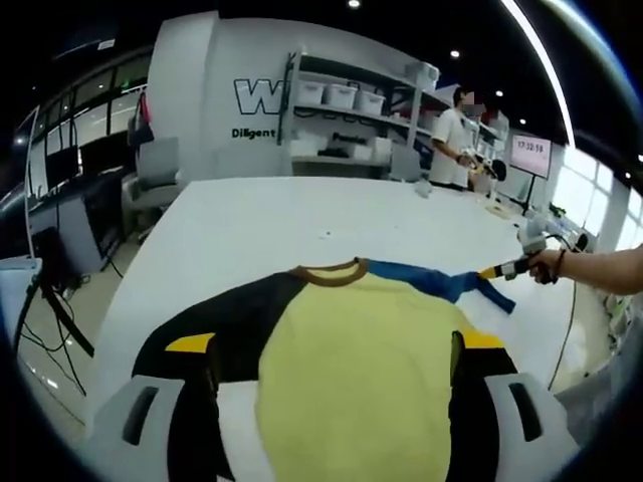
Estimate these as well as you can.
how far behind the spot at pixel (x=241, y=295), depth-wise, is the spot at pixel (x=351, y=176) (metres)? Roughly is fine. Reply in plain English.
Answer: 2.5 metres behind.
Estimate the distance between the camera and the spot at pixel (x=289, y=310). [metres] Roughly is fine. Reply in plain English.
Answer: The camera is 0.3 metres from the spot at pixel (x=289, y=310).
Depth ordering question: the spot at pixel (x=457, y=128) in front of the spot at pixel (x=146, y=192) relative to the camera? (Y/N)
Answer: Y
How much distance separates the camera from the spot at pixel (x=355, y=133) (metres)? Roughly is fine. Reply in plain English.
Answer: Somewhere near 2.7 metres.
does the camera sit more than 0.12 metres from the spot at pixel (x=317, y=346)
(Y/N)
Answer: Y
